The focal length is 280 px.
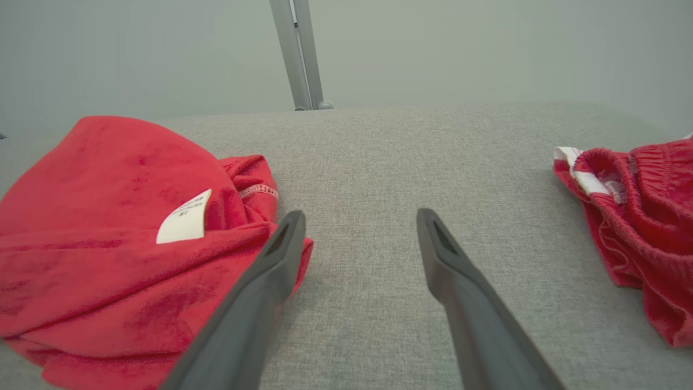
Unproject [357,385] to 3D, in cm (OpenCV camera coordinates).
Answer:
(0.5, 9.3, 13.6)

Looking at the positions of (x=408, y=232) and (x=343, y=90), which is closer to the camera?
(x=408, y=232)

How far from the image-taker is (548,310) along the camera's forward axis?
15.1 centimetres

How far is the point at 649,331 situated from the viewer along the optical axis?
0.138 metres

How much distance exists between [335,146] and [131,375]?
23.1 centimetres

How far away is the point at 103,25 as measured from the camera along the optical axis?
604 mm

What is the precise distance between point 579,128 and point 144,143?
0.407 metres

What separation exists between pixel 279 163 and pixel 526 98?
2.044 ft

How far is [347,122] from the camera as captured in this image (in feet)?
1.122

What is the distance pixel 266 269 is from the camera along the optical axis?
8.0cm

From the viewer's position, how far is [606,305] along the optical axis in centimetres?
15.0

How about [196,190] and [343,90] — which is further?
[343,90]

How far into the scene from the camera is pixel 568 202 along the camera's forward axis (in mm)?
207

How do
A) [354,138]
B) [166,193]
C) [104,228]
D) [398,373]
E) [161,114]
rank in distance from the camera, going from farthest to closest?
[161,114] → [354,138] → [166,193] → [104,228] → [398,373]

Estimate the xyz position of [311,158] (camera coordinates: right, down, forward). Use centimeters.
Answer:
(-3.4, -3.6, 27.7)

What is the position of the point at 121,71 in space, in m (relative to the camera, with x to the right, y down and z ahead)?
(-0.547, -0.300, 0.673)

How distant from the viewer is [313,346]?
0.494 feet

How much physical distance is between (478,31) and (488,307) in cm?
64.5

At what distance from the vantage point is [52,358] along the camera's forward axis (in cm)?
13.7

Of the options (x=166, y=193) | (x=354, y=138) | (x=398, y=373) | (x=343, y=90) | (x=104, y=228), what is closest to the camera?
(x=398, y=373)

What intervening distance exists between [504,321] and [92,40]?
3.026ft

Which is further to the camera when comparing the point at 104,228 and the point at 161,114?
the point at 161,114

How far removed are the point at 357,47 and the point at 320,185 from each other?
0.474m
